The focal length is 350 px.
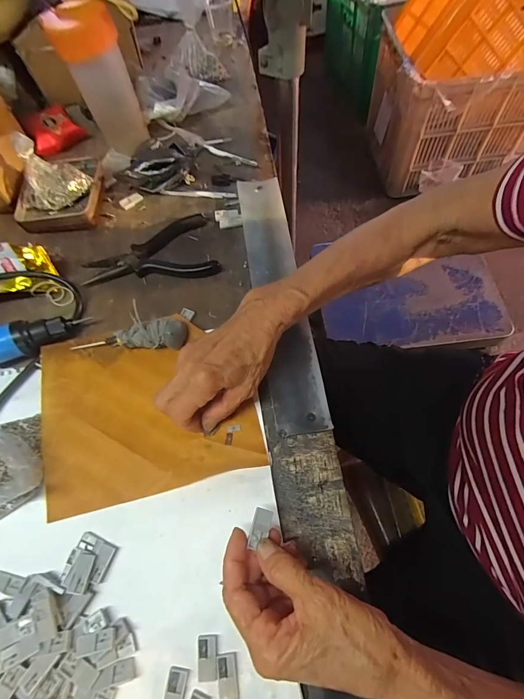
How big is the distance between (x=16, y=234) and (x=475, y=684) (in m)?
0.627

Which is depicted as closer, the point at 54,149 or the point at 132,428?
the point at 132,428

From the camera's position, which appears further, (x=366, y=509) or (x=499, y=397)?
(x=366, y=509)

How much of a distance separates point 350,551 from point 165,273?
0.342m

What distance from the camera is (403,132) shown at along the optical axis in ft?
4.147

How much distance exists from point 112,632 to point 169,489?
10.6 centimetres

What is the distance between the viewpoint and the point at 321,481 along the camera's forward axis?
28.3cm

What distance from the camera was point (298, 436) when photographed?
304 millimetres

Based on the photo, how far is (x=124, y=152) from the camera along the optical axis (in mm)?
532

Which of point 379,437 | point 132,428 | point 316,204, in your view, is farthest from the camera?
point 316,204

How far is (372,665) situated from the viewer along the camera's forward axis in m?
0.157

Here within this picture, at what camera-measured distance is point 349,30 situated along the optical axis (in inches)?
64.52

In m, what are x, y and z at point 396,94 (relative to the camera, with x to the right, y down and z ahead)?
(0.441, -0.808, 1.250)

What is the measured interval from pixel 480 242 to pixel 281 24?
422 millimetres

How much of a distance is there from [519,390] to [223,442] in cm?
24.3

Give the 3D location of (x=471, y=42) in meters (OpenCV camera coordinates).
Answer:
(0.606, -0.865, 1.123)

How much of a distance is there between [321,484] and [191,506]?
11.2 centimetres

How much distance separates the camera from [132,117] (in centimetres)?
51.3

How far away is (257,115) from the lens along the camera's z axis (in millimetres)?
567

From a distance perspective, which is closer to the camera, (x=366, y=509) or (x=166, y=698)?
(x=166, y=698)

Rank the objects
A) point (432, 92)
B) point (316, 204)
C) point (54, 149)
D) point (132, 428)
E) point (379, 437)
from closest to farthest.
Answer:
point (132, 428) < point (379, 437) < point (54, 149) < point (432, 92) < point (316, 204)

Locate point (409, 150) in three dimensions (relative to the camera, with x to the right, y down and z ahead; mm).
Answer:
(505, -657, 1283)

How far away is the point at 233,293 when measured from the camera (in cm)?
39.2
